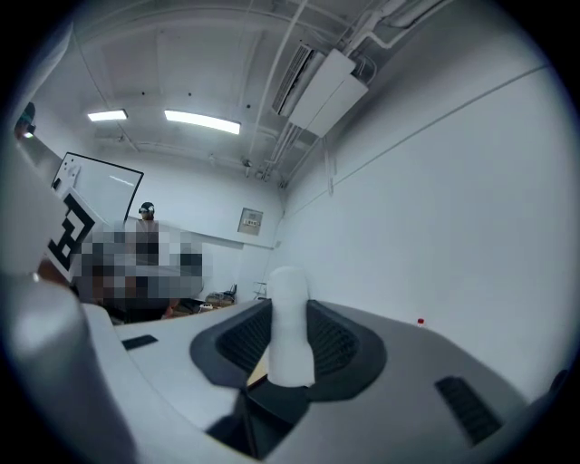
How much distance separates the camera from point column 278, row 262, in cm?
279.4

Which is nearer in depth, point column 391, row 256 or point column 211, row 245?
point column 391, row 256

How far does point column 401, row 303 sit from point column 211, row 245, in cm?
314.0

Please report the distance between the lens and point column 391, row 235. Report lengths in cm.
79.4

So which is further, point column 382, row 252 or point column 322, row 146?
point column 322, row 146

Work out how far point column 401, row 303 is from the camera's viewpoint. Report lengths in cm.
61.5

Find the distance between point column 391, row 235 and point column 382, row 252. Report lengths in cm.
13.3

